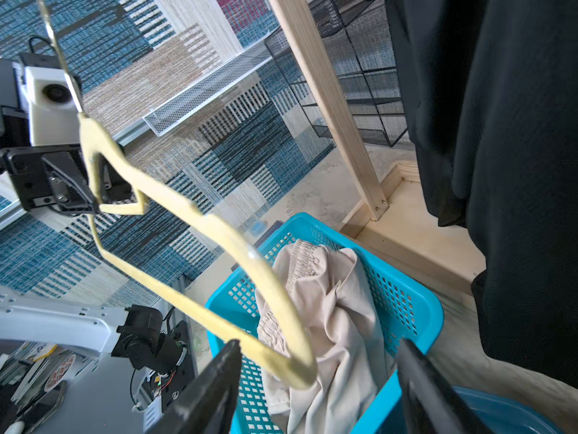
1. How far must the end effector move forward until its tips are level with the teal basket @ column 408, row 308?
0.171 metres forward.
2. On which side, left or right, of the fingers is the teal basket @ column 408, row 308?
Right for the teal basket @ column 408, row 308.
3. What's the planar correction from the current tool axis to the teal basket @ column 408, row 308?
The gripper should go 0.114 metres right and 0.154 metres down.
